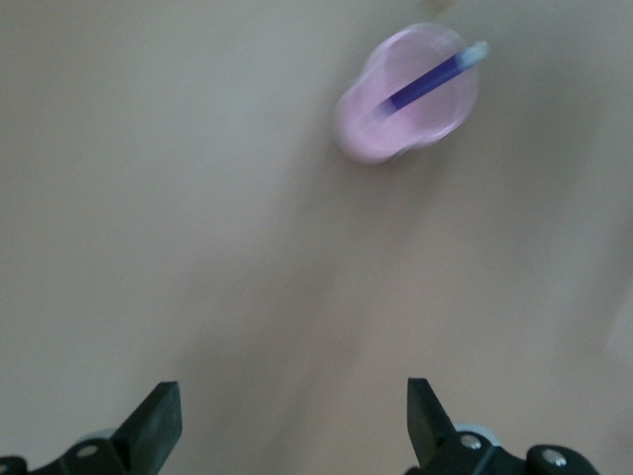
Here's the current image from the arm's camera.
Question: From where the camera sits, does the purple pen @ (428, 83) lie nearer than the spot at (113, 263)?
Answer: yes

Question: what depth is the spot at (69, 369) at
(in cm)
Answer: 34.1 centimeters

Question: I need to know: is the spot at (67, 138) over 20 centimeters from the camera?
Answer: yes

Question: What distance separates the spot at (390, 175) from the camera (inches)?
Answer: 16.1 inches

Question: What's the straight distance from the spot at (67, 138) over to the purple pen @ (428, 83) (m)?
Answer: 0.310 meters

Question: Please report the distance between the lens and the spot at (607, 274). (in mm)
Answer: 481 millimeters

